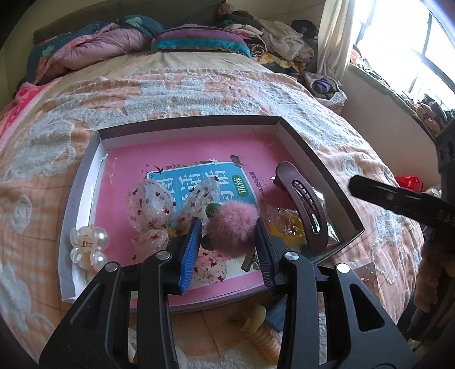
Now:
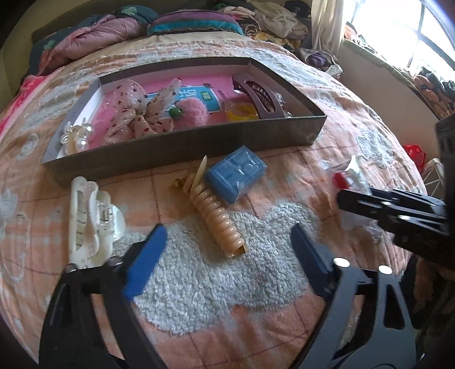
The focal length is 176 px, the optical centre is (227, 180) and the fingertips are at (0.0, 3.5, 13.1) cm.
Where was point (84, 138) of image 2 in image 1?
[98, 250]
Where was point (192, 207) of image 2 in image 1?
[248, 338]
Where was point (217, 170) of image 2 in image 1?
[277, 320]
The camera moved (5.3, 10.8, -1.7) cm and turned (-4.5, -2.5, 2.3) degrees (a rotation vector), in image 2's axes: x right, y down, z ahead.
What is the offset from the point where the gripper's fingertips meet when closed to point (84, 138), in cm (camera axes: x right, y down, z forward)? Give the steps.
Match in image 1: (98, 250)
Lens distortion: too large to triangulate
Estimated depth: about 14.4 cm
Right of the camera: about -16.1 cm
Down from the camera: about -4.8 cm
Offset = (right, down, depth) - fingertips = (-16.1, -4.8, 14.4) - (0.0, 3.5, 13.1) = (-16.1, -8.3, 1.3) cm
Between the fingers? no
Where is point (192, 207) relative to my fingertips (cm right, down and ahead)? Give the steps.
Match in image 1: (248, 338)
Lens distortion: too large to triangulate
Estimated depth: about 13.5 cm
Right of the camera = (x - centre x) * depth / focal length = (192 - 227) * 13.5 / 176 = -2.7 cm
Down from the camera = (y - centre y) * depth / focal length = (207 - 180) * 13.5 / 176 = 2.1 cm
Offset = (right, down, depth) - fingertips = (-2.7, 2.1, 13.5) - (0.0, 3.5, 13.1) = (-2.7, -1.4, 0.4) cm
Between the fingers? maybe
